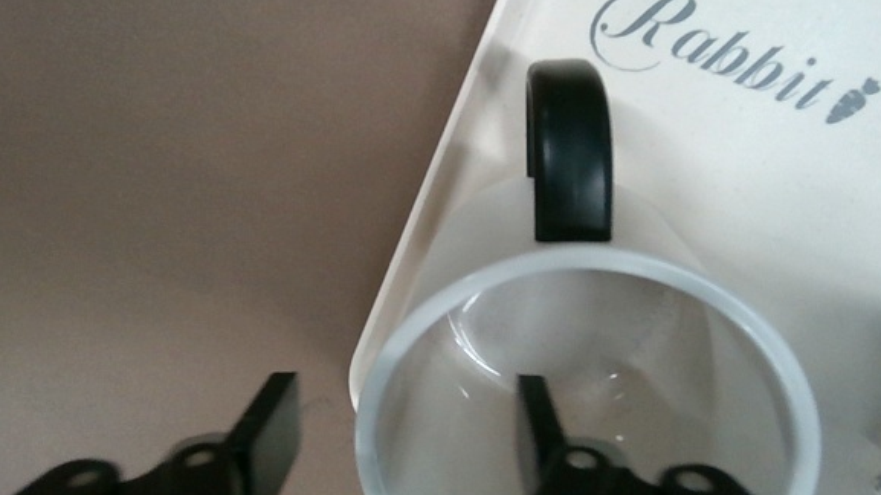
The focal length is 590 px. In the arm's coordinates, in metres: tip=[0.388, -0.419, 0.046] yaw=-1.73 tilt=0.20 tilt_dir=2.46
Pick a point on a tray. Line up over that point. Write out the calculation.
Tray: pixel (741, 0)
Going straight down, the gripper lands at: (405, 422)
Offset right in the picture ≈ 0.095 m
Offset up in the picture ≈ 0.113 m
Picture right, in the arm's axes = (cos(yaw), sin(yaw)) = (cos(-1.73), sin(-1.73)) = (-0.159, -0.987)
Picture up, in the arm's axes = (-sin(yaw), cos(yaw)) = (0.987, -0.159)
Move = offset right × picture right + offset up × picture up = 0.095 × (-0.159, -0.987) + 0.113 × (0.987, -0.159) = (0.096, -0.112) m
Target = tip + move = (0.388, -0.419) + (0.096, -0.112) = (0.484, -0.531) m
Length of the move = √(0.096² + (-0.112)²) = 0.148 m
Lined up before the move (within 0.02 m)? 0.148 ≥ 0.02, so no
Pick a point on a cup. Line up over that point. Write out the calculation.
Cup: pixel (629, 313)
Going straight down, the gripper lands at: (405, 422)
Offset right in the picture ≈ 0.070 m
Offset up in the picture ≈ 0.013 m
Picture right, in the arm's axes = (cos(yaw), sin(yaw)) = (cos(-1.73), sin(-1.73)) = (-0.159, -0.987)
Picture up, in the arm's axes = (-sin(yaw), cos(yaw)) = (0.987, -0.159)
Move = offset right × picture right + offset up × picture up = 0.070 × (-0.159, -0.987) + 0.013 × (0.987, -0.159) = (0.002, -0.071) m
Target = tip + move = (0.388, -0.419) + (0.002, -0.071) = (0.390, -0.490) m
Length of the move = √(0.002² + (-0.071)²) = 0.071 m
Lined up before the move (within 0.02 m)? 0.071 ≥ 0.02, so no
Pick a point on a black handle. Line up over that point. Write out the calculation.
Black handle: pixel (568, 124)
Going straight down, the gripper lands at: (405, 422)
Offset right in the picture ≈ 0.040 m
Offset up in the picture ≈ 0.086 m
Picture right, in the arm's axes = (cos(yaw), sin(yaw)) = (cos(-1.73), sin(-1.73)) = (-0.159, -0.987)
Picture up, in the arm's axes = (-sin(yaw), cos(yaw)) = (0.987, -0.159)
Move = offset right × picture right + offset up × picture up = 0.040 × (-0.159, -0.987) + 0.086 × (0.987, -0.159) = (0.079, -0.053) m
Target = tip + move = (0.388, -0.419) + (0.079, -0.053) = (0.467, -0.472) m
Length of the move = √(0.079² + (-0.053)²) = 0.095 m
Lined up before the move (within 0.02 m)? 0.095 ≥ 0.02, so no
